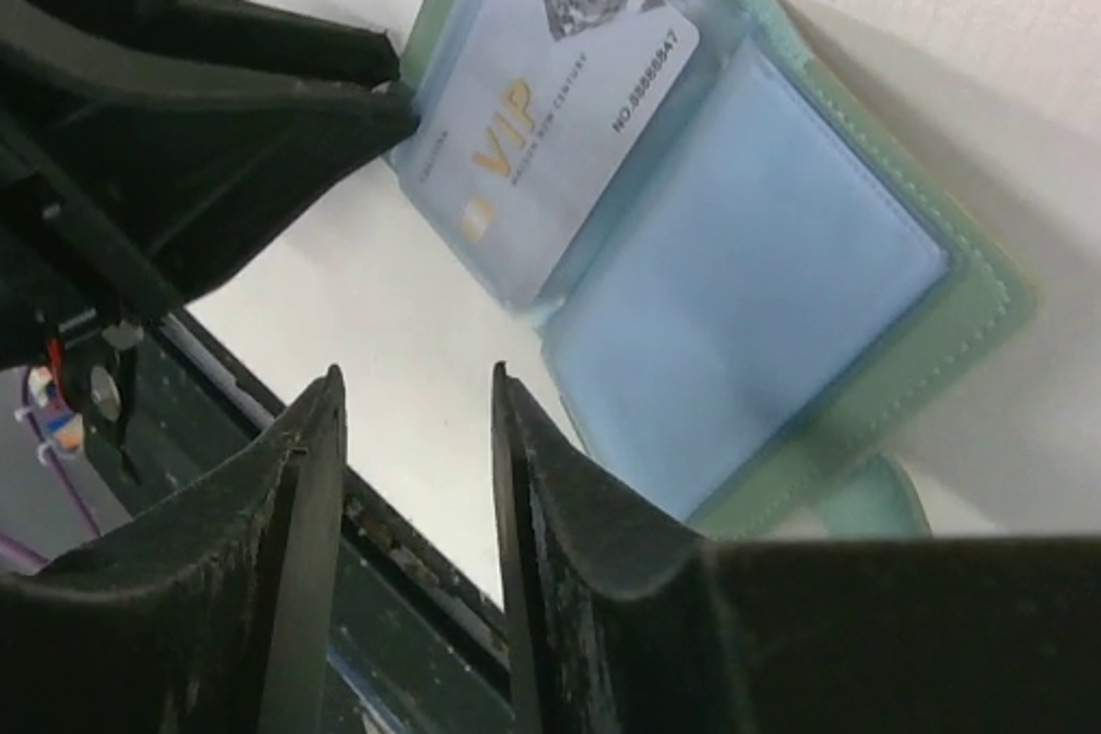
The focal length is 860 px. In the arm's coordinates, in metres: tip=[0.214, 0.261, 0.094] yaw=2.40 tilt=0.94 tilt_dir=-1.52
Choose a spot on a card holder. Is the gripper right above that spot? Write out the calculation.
Card holder: pixel (748, 285)
Going straight down, the gripper lands at: (631, 312)
Error right in the picture: about 0.028 m
Error up in the picture: about 0.012 m
Picture right, in the arm's axes = (cos(yaw), sin(yaw)) = (cos(2.40), sin(2.40)) = (-0.737, 0.675)
Picture up, in the arm's axes = (-sin(yaw), cos(yaw)) = (-0.675, -0.737)
Move = error right * picture right + error up * picture up = 0.028 * (-0.737, 0.675) + 0.012 * (-0.675, -0.737) = (-0.029, 0.010) m
New position = tip + move = (0.214, 0.261) + (-0.029, 0.010) = (0.185, 0.271) m
Length of the move = sqrt((-0.029)^2 + 0.010^2) = 0.031 m
Lined up (within 0.02 m)? 0.031 >= 0.02, so no
